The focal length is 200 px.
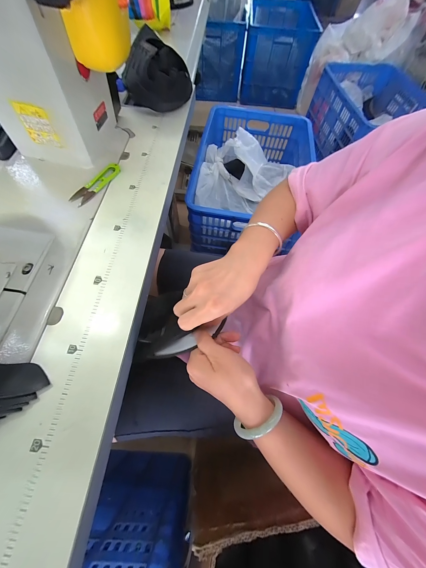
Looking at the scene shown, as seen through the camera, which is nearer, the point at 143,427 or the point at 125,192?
the point at 143,427

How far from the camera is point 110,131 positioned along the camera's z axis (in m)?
0.430

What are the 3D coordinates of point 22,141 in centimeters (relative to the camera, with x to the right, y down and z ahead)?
(-33.0, -24.7, 33.9)

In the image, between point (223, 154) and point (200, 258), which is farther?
point (223, 154)

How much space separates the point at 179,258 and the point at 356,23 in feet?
4.895

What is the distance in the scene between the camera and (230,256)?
24.6 centimetres

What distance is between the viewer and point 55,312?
10.79 inches

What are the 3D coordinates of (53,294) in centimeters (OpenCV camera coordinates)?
(-22.8, 1.5, 28.3)

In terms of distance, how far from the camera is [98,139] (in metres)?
0.393

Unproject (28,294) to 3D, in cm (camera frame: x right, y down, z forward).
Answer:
(-25.6, 1.4, 27.3)

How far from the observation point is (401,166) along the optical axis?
0.179m

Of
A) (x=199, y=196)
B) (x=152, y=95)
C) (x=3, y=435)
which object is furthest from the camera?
(x=199, y=196)

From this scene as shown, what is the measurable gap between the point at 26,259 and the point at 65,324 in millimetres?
117

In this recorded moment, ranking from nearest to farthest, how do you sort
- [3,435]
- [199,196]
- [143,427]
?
[3,435], [143,427], [199,196]

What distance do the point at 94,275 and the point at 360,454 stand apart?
1.204ft

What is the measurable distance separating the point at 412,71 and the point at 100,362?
1860mm

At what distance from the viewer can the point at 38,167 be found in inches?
14.27

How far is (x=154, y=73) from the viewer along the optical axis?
397mm

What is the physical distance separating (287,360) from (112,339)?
226 millimetres

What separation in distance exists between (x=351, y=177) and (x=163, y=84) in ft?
1.450

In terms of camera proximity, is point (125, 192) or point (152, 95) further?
point (152, 95)

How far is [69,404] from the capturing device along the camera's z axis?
0.750ft

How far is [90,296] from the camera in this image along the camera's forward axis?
0.939 ft
